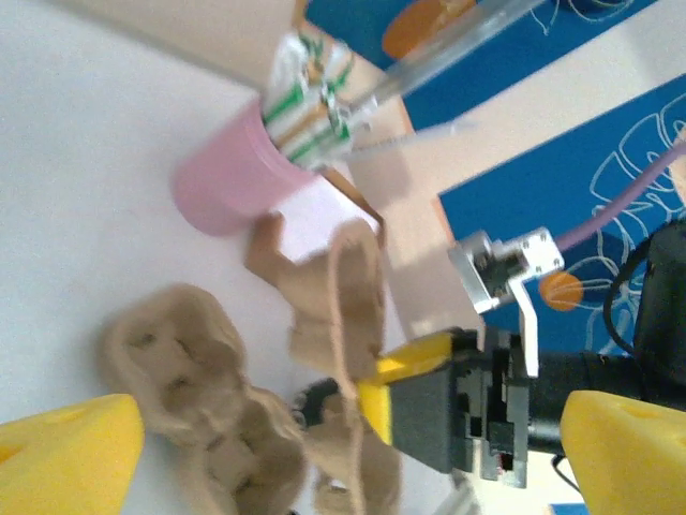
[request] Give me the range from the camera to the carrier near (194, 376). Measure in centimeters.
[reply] 36.9
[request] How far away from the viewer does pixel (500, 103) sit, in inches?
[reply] 28.0
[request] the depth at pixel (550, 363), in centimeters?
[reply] 23.2
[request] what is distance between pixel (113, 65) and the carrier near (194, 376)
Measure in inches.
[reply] 14.4
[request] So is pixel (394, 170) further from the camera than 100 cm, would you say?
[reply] no
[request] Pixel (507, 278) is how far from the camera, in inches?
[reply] 8.7
